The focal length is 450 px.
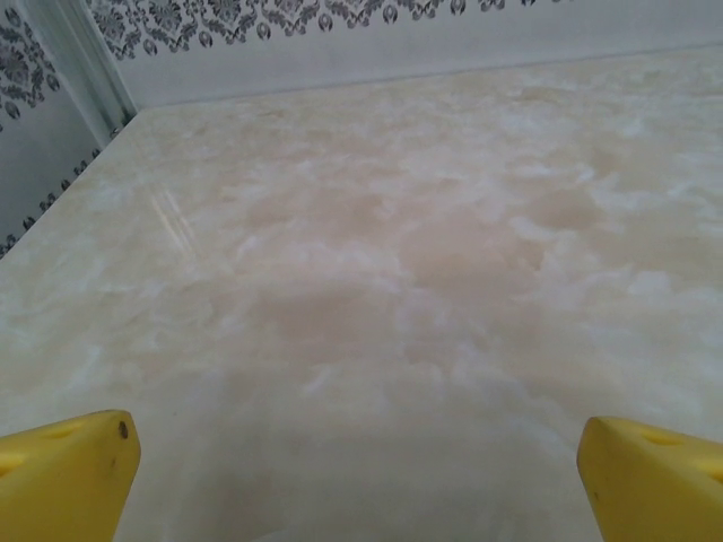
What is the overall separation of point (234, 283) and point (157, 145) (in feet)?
0.69

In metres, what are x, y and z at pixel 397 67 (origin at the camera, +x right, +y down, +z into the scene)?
(0.042, -0.201, 0.429)

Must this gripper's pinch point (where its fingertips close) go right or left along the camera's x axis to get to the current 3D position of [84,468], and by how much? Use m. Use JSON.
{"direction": "left", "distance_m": 0.049}

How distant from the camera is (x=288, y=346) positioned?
0.20m

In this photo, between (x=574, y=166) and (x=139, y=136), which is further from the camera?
(x=139, y=136)

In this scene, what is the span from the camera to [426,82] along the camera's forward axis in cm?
38.3

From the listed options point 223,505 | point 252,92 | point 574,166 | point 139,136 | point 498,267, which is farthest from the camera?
point 252,92

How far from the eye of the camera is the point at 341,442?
167 mm

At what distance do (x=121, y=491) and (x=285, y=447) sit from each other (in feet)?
0.28

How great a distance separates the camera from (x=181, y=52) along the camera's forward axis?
441 mm

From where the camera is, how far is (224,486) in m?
0.16

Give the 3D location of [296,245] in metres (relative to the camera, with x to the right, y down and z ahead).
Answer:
(-0.033, -0.017, 0.253)

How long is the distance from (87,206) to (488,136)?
0.29 m

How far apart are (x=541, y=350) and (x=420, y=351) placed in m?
0.05

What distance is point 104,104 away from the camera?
0.46 meters

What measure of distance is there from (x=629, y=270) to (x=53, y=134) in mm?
485

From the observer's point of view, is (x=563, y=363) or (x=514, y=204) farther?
(x=514, y=204)

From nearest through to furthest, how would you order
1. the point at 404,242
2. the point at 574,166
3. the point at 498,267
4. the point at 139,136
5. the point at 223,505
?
the point at 223,505 < the point at 498,267 < the point at 404,242 < the point at 574,166 < the point at 139,136

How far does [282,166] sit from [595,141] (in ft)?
0.69

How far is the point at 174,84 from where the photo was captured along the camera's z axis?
1.522 ft

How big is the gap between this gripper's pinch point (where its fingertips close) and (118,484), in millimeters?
49

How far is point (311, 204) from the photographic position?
11.01 inches

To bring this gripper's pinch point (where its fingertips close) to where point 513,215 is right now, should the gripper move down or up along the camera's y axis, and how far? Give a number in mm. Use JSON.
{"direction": "up", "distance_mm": 67}

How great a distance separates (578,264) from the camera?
0.693ft

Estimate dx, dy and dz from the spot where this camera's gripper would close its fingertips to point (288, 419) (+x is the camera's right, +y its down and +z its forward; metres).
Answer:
(-0.027, 0.023, 0.083)

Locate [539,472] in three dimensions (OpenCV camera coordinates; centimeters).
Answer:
(6.3, 6.7, 14.9)

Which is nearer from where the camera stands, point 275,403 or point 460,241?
point 275,403
